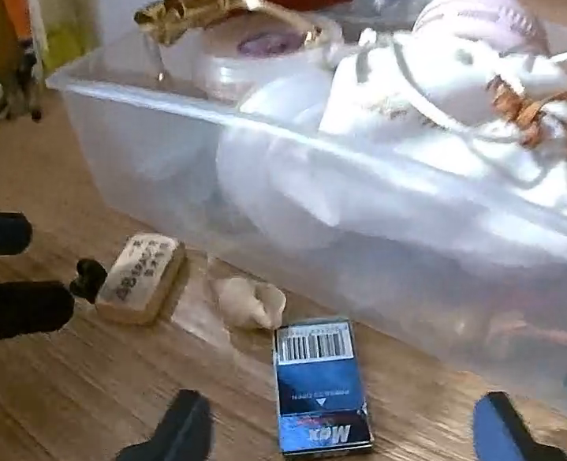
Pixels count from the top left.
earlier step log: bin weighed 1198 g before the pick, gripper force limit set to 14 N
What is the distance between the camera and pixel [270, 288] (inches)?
The depth at pixel [270, 288] is 6.7 in.
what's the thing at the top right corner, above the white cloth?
a pale ball with stitching
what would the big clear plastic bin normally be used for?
storing or carrying small items
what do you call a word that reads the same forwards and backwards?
a palindrome
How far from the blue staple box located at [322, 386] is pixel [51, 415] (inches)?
Going straight from pixel [51, 415] to the blue staple box located at [322, 386] covers 3.8 in.
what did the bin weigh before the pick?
The bin weighed 1198 g before the pick.
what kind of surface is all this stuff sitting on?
a brown wood-grain surface
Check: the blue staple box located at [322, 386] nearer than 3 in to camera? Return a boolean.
false
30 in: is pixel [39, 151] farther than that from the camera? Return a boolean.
false
